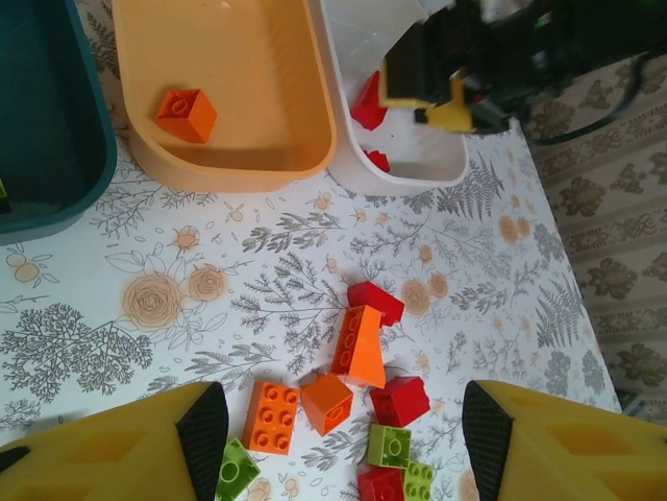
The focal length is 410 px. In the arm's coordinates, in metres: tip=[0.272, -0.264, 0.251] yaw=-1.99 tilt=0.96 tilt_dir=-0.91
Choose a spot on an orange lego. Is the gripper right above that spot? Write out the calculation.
Orange lego: pixel (272, 411)
Where the gripper would land: (154, 401)
Gap right in the image ≈ 0.079 m
Gap up in the image ≈ -0.008 m
Image right, in the arm's axes = (cos(yaw), sin(yaw)) = (cos(-1.99), sin(-1.99)) = (-0.407, -0.913)
Image up, in the arm's axes = (-sin(yaw), cos(yaw)) = (0.913, -0.407)
Move = gap right × image right + gap up × image up = 0.079 × (-0.407, -0.913) + (-0.008) × (0.913, -0.407) = (-0.039, -0.069) m
New position = tip + move = (0.272, -0.264) + (-0.039, -0.069) = (0.233, -0.333) m
Length of the move = √((-0.039)² + (-0.069)²) = 0.079 m
Lined up (within 0.02 m)? 0.079 ≥ 0.02, so no
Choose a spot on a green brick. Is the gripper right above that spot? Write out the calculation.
Green brick: pixel (390, 443)
Where the gripper would land: (154, 401)
Gap right in the image ≈ 0.191 m
Gap up in the image ≈ -0.035 m
Image right, in the arm's axes = (cos(yaw), sin(yaw)) = (cos(-1.99), sin(-1.99)) = (-0.407, -0.913)
Image up, in the arm's axes = (-sin(yaw), cos(yaw)) = (0.913, -0.407)
Move = gap right × image right + gap up × image up = 0.191 × (-0.407, -0.913) + (-0.035) × (0.913, -0.407) = (-0.110, -0.160) m
New position = tip + move = (0.272, -0.264) + (-0.110, -0.160) = (0.162, -0.424) m
Length of the move = √((-0.110)² + (-0.160)²) = 0.194 m
Lined up (within 0.02 m)? 0.194 ≥ 0.02, so no
